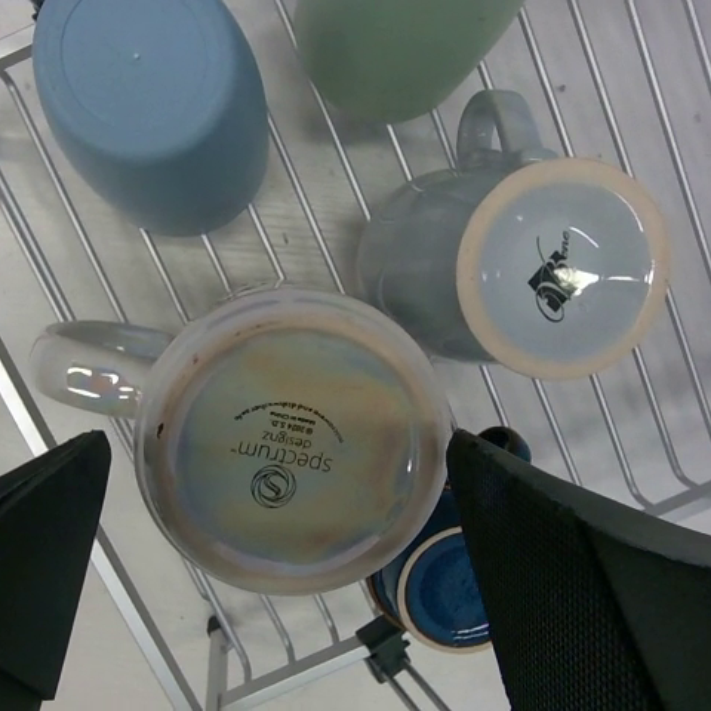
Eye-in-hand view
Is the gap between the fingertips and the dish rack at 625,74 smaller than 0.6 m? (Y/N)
Y
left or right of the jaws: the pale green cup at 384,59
Right
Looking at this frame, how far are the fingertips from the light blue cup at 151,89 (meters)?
0.094 m
